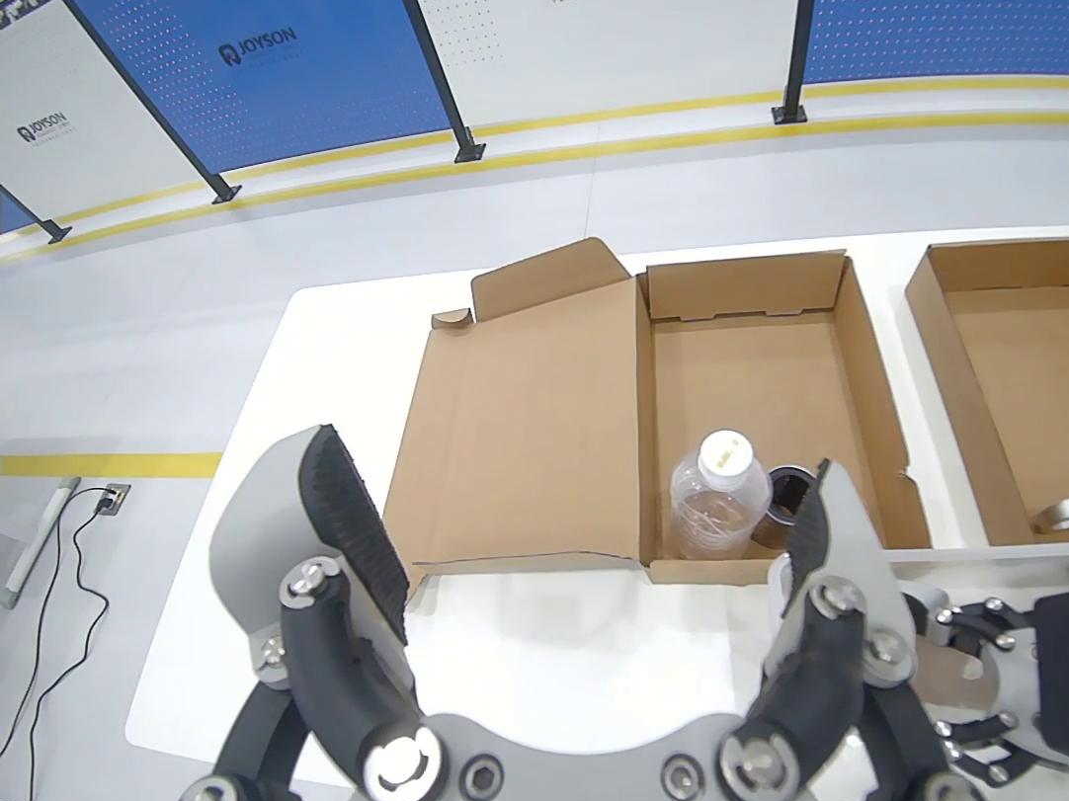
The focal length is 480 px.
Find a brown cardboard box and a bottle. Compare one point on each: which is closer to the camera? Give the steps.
Brown cardboard box: at (559, 403), depth ≈ 47.0 cm
Bottle: at (722, 490), depth ≈ 28.4 cm
Comparison: 28.4 < 47.0
Answer: bottle
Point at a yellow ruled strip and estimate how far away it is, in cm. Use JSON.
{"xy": [81, 464], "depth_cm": 165.3}
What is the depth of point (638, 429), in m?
0.426
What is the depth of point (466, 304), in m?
0.614
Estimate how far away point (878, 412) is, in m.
0.419
